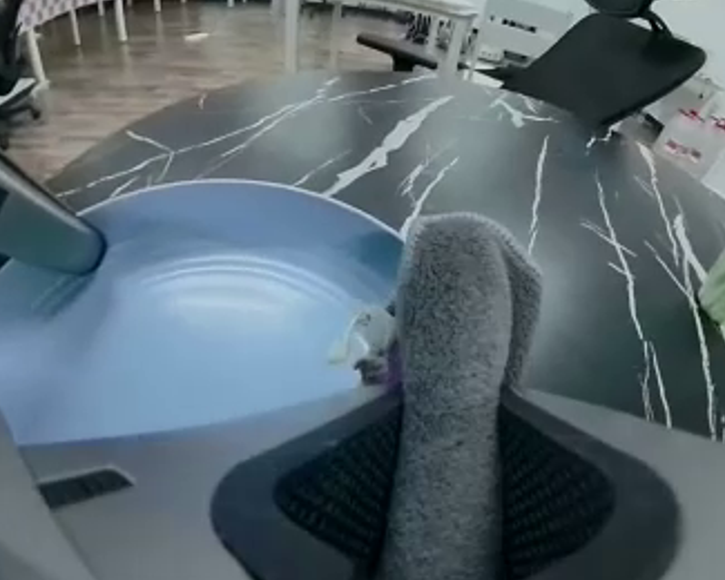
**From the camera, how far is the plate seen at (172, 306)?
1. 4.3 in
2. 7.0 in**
2.

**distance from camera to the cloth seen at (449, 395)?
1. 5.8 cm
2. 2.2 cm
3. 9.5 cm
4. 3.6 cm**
3.

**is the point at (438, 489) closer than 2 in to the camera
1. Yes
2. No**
2.

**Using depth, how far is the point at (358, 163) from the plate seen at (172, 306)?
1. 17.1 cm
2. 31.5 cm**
1.

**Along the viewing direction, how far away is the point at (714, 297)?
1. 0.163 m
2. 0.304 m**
1.

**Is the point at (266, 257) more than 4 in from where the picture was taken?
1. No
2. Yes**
2.

